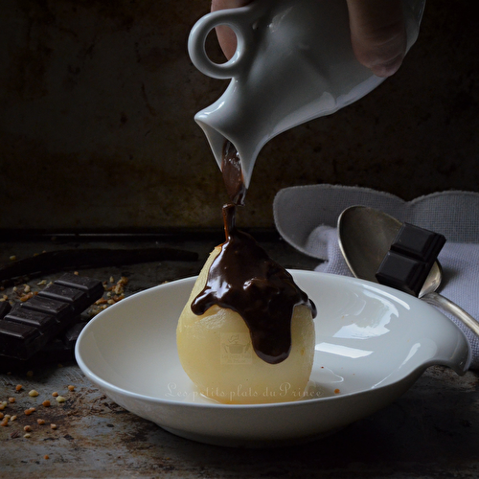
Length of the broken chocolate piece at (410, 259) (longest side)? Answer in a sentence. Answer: It's 44 mm long.
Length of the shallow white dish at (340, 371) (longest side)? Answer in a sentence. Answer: It's 195 mm long.
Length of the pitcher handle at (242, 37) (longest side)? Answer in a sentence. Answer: It's 39 mm long.
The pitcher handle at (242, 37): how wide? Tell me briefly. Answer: Something like 28 mm.
